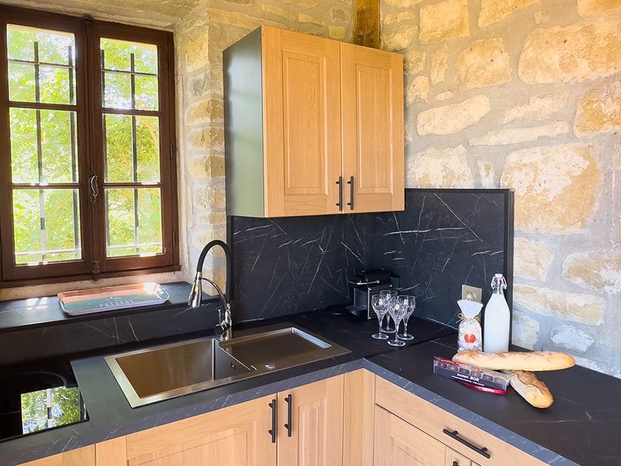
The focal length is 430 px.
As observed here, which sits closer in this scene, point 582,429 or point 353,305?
point 582,429

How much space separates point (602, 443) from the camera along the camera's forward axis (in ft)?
3.86

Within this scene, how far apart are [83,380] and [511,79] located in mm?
1860

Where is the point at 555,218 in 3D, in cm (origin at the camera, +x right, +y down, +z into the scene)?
(84, -6, 162)

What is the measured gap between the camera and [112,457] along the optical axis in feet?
3.63

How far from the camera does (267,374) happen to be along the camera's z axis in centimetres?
141

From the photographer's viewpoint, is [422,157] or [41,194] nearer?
[41,194]

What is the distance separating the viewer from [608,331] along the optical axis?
1543 millimetres

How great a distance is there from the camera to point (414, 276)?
82.5 inches

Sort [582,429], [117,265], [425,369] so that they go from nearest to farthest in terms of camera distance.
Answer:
[582,429]
[425,369]
[117,265]

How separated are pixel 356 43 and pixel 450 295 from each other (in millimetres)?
1329

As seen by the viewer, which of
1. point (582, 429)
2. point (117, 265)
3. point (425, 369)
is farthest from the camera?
point (117, 265)

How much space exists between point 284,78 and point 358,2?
35.4 inches

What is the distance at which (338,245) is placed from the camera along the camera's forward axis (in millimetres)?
2192

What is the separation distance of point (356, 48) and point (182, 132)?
87 centimetres

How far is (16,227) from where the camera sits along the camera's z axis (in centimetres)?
162

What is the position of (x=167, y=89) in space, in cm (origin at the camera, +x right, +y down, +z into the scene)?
(-68, -68, 192)

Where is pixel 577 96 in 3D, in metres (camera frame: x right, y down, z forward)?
(0.87, -0.46, 1.53)

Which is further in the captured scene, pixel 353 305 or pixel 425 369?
pixel 353 305

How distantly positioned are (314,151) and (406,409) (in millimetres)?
980

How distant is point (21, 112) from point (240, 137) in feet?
2.98

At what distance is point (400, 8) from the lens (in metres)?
2.05

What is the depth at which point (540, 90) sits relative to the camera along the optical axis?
5.30 ft
